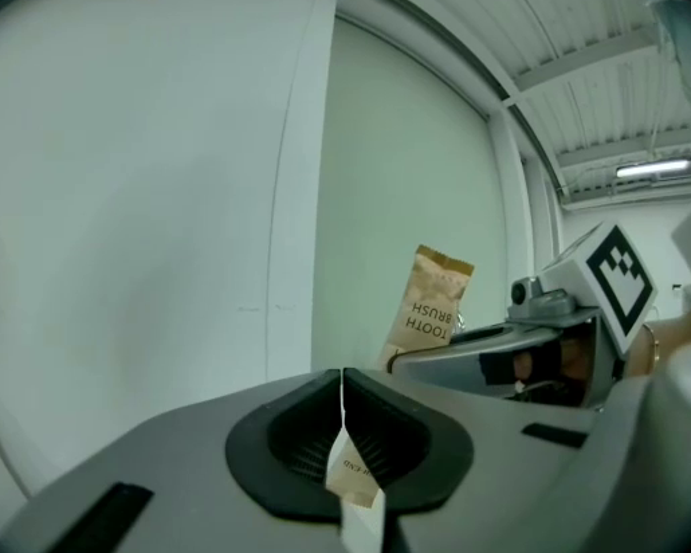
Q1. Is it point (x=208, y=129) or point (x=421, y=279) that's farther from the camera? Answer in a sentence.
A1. The farther one is point (x=208, y=129).

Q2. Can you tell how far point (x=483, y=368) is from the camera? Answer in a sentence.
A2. I'd say 0.089 m.

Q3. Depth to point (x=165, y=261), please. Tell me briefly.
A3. Depth: 0.284 m.

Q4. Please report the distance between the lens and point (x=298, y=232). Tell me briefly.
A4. Maybe 0.396 m.

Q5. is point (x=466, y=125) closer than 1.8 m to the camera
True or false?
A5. true

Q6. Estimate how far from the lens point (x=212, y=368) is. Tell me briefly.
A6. Estimated at 0.314 m.

